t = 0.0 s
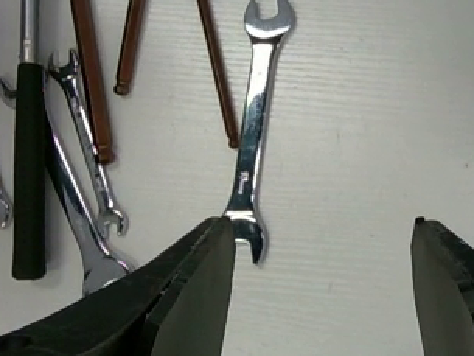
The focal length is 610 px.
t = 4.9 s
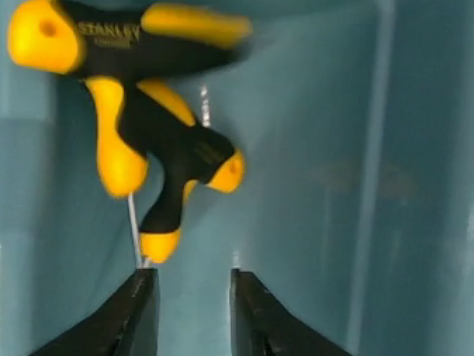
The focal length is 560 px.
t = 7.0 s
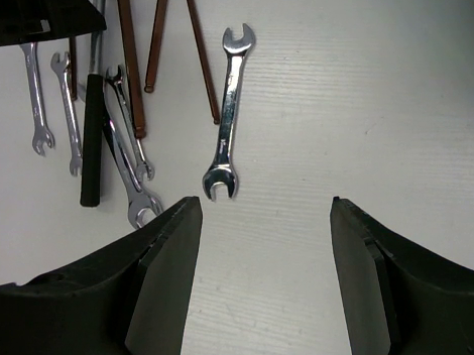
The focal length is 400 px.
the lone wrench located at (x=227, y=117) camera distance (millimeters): 348
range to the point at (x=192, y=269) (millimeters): 139
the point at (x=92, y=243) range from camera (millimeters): 402
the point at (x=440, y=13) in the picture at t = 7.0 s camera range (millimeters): 286
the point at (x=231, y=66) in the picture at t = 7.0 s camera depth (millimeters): 347
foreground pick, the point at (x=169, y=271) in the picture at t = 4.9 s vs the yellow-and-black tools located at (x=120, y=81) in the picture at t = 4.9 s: yellow-and-black tools located at (x=120, y=81) in the picture at t = 4.9 s
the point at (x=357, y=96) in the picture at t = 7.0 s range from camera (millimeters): 310
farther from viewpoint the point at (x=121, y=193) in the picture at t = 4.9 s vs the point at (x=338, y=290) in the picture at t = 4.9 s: point at (x=338, y=290) in the picture at t = 4.9 s
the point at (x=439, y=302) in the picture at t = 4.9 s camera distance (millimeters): 160
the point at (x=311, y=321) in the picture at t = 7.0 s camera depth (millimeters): 322
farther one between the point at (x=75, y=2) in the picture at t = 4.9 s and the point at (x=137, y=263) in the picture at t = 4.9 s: point at (x=137, y=263) in the picture at t = 4.9 s
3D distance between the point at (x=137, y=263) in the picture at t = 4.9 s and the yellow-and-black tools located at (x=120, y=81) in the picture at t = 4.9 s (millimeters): 76
